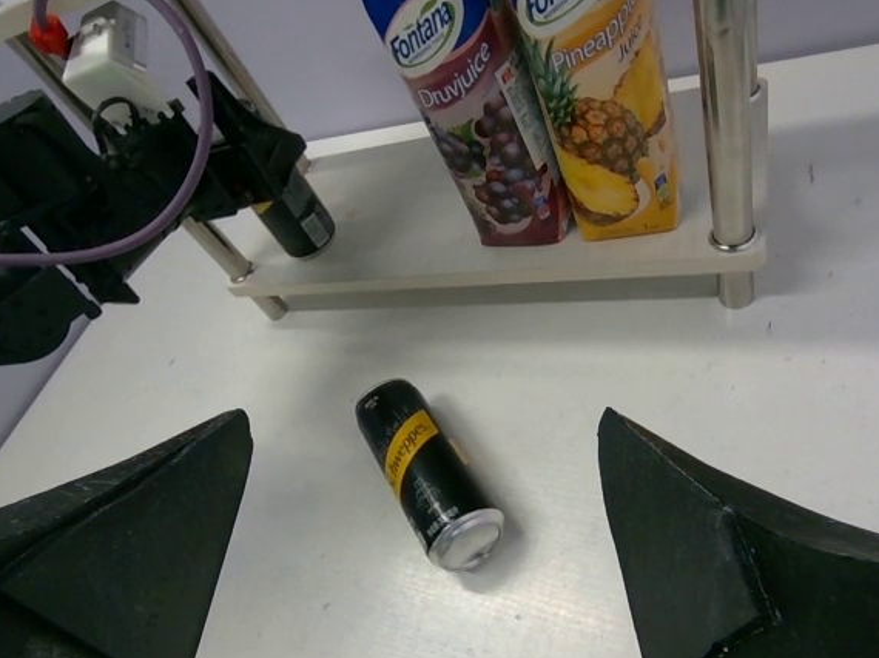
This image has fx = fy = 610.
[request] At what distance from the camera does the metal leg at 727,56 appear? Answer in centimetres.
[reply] Roughly 30.5 centimetres
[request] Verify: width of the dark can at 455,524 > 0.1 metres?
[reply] No
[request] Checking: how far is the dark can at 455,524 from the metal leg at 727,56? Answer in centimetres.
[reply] Roughly 30.3 centimetres
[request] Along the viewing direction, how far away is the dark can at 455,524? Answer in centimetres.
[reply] Roughly 38.2 centimetres
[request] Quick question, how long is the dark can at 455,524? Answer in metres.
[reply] Roughly 0.150 metres
